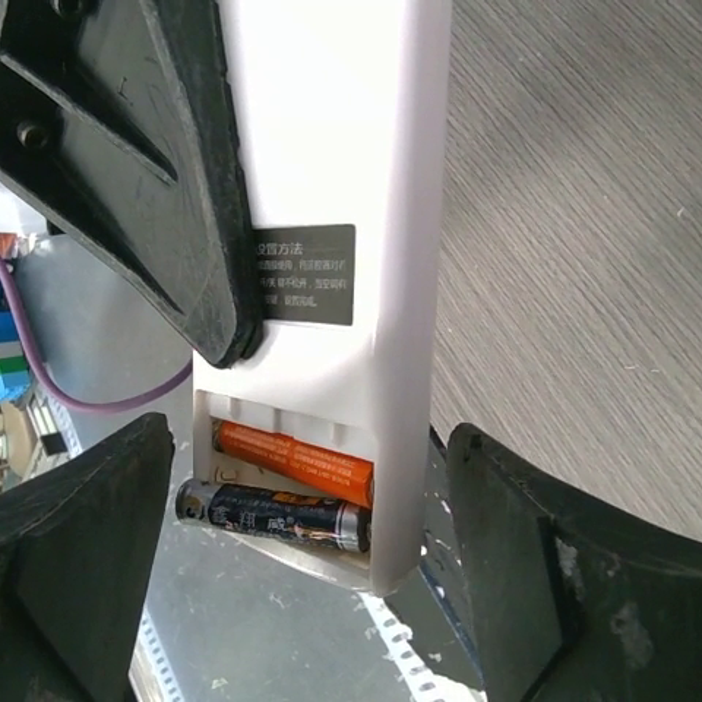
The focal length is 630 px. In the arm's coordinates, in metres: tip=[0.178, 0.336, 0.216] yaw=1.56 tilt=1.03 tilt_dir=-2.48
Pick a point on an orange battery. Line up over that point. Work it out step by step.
Orange battery: at (309, 464)
Where the gripper would land: (306, 424)
Gap right in the image ≈ 0.025 m
Gap up in the image ≈ 0.001 m
Image right, in the arm's axes = (cos(yaw), sin(yaw)) = (cos(1.56), sin(1.56)) = (0.011, 1.000)
Image up, in the arm's axes = (-sin(yaw), cos(yaw)) = (-1.000, 0.011)
Move = gap right · image right + gap up · image up = 0.025 · (0.011, 1.000) + 0.001 · (-1.000, 0.011) = (-0.001, 0.025) m
Goal = tip + move = (0.178, 0.336) + (-0.001, 0.025) = (0.177, 0.361) m
Length of the move = √((-0.001)² + 0.025²) = 0.025 m
Lined up before moving (within 0.02 m)? 0.025 ≥ 0.02, so no
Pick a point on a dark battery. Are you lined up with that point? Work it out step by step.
Dark battery: at (326, 522)
Where the gripper would land: (306, 424)
Gap right in the image ≈ 0.030 m
Gap up in the image ≈ -0.008 m
Image right, in the arm's axes = (cos(yaw), sin(yaw)) = (cos(1.56), sin(1.56)) = (0.011, 1.000)
Image up, in the arm's axes = (-sin(yaw), cos(yaw)) = (-1.000, 0.011)
Move = gap right · image right + gap up · image up = 0.030 · (0.011, 1.000) + (-0.008) · (-1.000, 0.011) = (0.008, 0.030) m
Goal = tip + move = (0.178, 0.336) + (0.008, 0.030) = (0.186, 0.366) m
Length of the move = √(0.008² + 0.030²) = 0.031 m
Lined up (within 0.02 m)? 0.031 ≥ 0.02, so no
